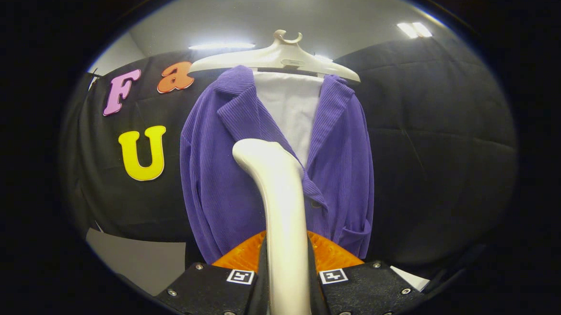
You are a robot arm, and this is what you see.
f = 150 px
[request] Could you estimate how far the surface at (380, 214) is from the camera? Answer in a sentence.
[reply] That's 60.5 centimeters.
[request] Distance between the white shirt at (289, 111) and the purple jacket at (344, 168) please
Answer in a sentence.
[reply] It's about 14.6 centimeters.
[request] What distance separates the surface at (379, 175) from the camera? Answer in a sentence.
[reply] The depth is 62.5 centimeters.
[request] From the camera's point of view, which is nearer: the white shirt at (289, 111) or the white garment steamer at (277, 211)? Tell me briefly.
[reply] Should be the white garment steamer.
[request] So how far away from us is the purple jacket at (344, 168) in this picture? Tell me briefly.
[reply] Roughly 25.2 centimeters from the viewpoint.
